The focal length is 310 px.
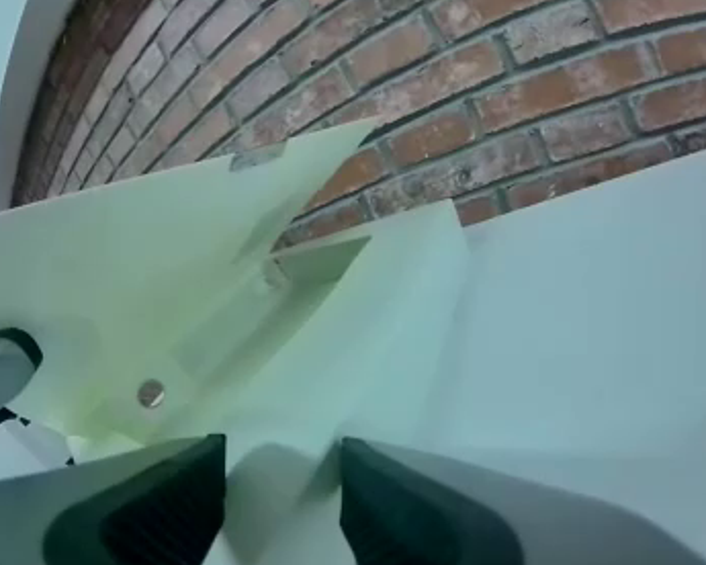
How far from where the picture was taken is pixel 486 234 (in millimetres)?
327

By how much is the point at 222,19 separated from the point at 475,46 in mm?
356

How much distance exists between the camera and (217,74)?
1.326ft

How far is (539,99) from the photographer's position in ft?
1.082

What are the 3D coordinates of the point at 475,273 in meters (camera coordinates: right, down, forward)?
(0.109, -0.008, 0.275)

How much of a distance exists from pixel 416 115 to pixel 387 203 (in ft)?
0.420

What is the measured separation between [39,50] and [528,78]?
89.2 cm

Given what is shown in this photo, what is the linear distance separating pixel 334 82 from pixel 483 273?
0.312m

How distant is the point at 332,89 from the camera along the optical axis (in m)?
0.386

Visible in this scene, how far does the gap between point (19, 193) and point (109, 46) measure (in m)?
0.905

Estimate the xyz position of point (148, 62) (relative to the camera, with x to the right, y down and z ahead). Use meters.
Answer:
(-0.347, -0.408, 0.410)

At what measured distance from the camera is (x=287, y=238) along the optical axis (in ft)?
1.752

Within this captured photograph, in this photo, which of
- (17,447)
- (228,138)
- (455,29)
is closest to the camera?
(455,29)

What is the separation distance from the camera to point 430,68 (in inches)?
13.57

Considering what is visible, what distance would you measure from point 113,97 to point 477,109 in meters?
0.669

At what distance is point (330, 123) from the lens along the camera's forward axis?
413mm

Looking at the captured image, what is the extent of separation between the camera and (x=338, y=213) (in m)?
0.483

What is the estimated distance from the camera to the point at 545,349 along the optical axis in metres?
0.188

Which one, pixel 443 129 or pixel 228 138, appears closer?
pixel 443 129

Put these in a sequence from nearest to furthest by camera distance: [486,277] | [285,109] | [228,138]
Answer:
1. [486,277]
2. [285,109]
3. [228,138]

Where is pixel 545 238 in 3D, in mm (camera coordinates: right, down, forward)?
(180, -40, 277)

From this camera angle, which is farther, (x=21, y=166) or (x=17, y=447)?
(x=17, y=447)

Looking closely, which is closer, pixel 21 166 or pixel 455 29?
pixel 455 29
